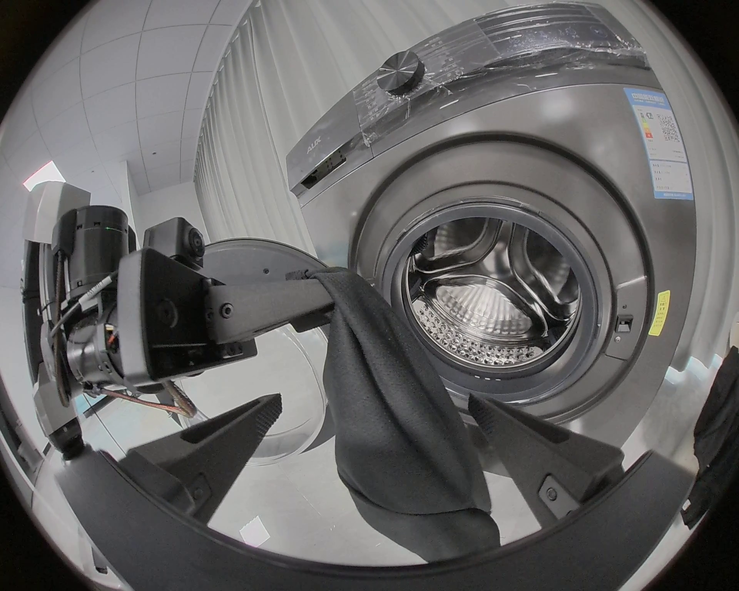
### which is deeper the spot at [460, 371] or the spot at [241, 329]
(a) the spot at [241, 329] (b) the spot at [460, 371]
b

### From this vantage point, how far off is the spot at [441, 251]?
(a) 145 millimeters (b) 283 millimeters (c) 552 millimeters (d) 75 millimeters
c

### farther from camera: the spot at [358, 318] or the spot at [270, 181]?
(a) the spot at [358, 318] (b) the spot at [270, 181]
b

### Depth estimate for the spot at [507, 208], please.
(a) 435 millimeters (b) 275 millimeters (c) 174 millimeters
c

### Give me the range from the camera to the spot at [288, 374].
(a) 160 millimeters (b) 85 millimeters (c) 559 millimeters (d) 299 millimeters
d

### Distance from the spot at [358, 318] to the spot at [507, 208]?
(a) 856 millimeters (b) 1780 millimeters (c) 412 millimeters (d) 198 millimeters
d

